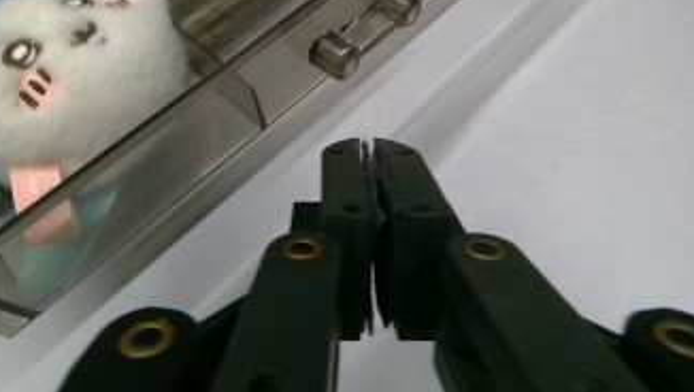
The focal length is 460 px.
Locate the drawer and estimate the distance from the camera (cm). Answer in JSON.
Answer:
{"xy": [96, 207], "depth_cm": 10.0}

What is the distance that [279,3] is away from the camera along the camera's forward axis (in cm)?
19.1

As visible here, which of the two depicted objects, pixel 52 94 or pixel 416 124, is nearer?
pixel 52 94

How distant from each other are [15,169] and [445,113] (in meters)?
0.129

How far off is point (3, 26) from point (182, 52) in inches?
1.58

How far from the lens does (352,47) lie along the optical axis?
12.0 centimetres

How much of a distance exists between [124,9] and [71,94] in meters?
0.028

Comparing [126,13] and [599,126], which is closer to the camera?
[126,13]

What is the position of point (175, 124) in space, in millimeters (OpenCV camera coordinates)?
(-39, -16, 102)

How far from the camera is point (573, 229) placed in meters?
0.141

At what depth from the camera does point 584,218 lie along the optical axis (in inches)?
5.61

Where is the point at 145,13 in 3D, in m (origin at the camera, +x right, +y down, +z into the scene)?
(-0.052, -0.047, 0.115)

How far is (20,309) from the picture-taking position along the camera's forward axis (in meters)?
0.100

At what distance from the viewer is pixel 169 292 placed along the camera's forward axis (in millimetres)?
142

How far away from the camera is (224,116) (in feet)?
0.374

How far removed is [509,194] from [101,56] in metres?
0.122

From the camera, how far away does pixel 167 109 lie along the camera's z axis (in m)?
0.098

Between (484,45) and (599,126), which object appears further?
(484,45)
